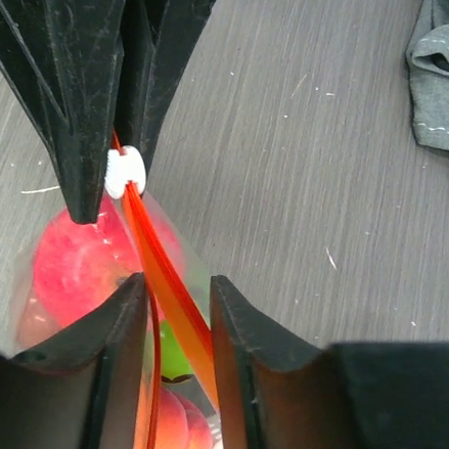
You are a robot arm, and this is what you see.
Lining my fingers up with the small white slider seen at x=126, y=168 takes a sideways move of 1.6 cm left.
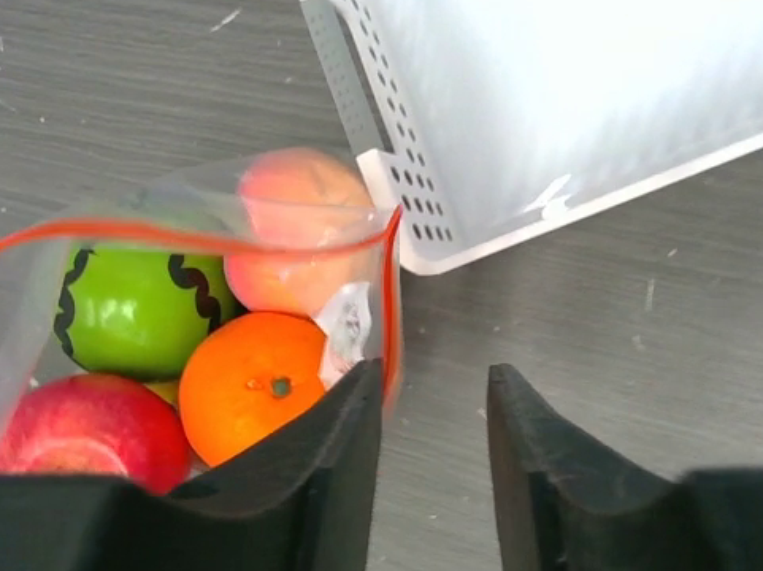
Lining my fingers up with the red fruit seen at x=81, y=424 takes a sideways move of 13.8 cm left.
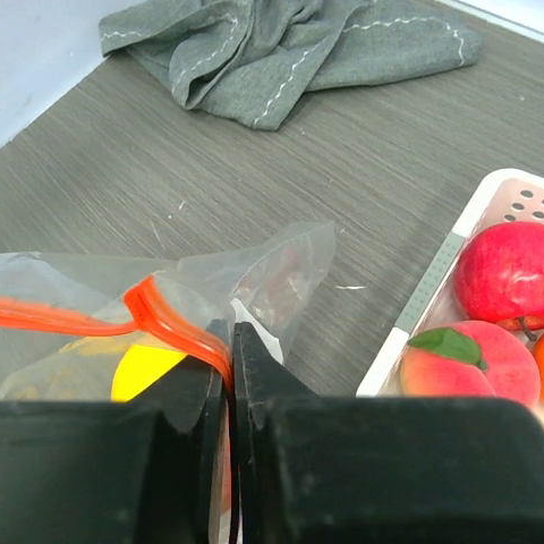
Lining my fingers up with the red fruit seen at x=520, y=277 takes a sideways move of 18.6 cm right.
